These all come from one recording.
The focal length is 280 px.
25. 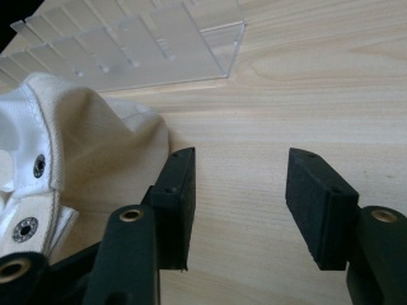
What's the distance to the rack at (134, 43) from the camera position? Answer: About 21.3 centimeters from the camera.
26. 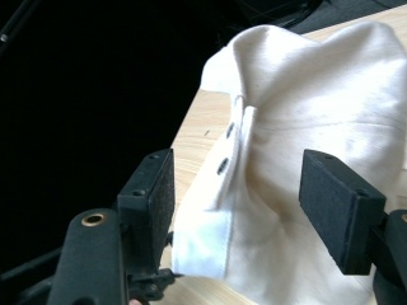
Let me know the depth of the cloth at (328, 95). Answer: The camera is 15.7 centimeters from the cloth at (328, 95).
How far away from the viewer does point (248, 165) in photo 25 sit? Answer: About 16.8 centimeters from the camera.
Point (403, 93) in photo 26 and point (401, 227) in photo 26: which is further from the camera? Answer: Farther: point (403, 93) in photo 26
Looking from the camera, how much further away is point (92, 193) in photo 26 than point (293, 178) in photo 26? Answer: Just about 106.0 centimeters.
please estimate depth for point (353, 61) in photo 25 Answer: Roughly 16.9 centimeters from the viewpoint.
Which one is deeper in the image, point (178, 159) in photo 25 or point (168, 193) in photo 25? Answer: Point (178, 159) in photo 25, it's more distant.
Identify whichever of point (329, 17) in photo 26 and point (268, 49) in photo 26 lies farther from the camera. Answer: That would be point (329, 17) in photo 26.
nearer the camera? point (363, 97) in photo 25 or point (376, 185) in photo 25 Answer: Point (376, 185) in photo 25 is nearer.
